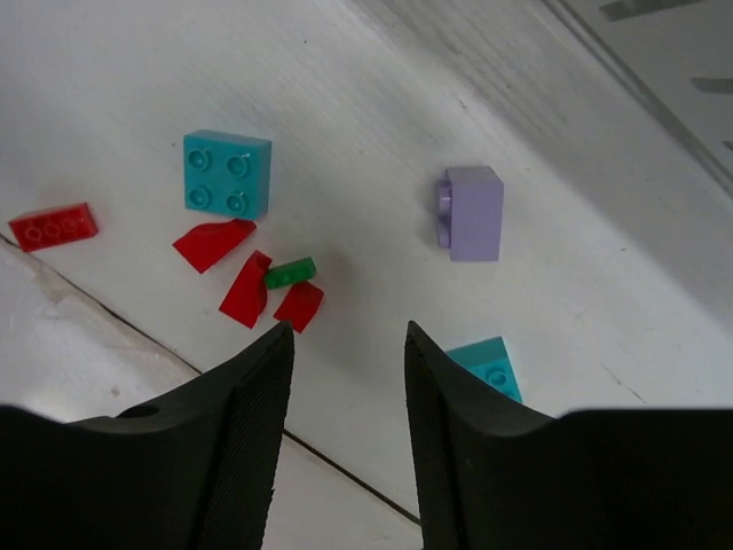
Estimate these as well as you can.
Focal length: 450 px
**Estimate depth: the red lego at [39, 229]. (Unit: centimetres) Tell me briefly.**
Somewhere near 20.7 centimeters.

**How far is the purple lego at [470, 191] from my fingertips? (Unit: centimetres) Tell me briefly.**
7.0 centimeters in a straight line.

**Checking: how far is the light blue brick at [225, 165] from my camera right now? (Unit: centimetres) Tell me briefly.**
18.1 centimeters or so.

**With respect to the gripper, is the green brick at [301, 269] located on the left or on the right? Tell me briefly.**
Looks like left.

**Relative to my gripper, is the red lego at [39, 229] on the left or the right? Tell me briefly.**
From what I can see, left.

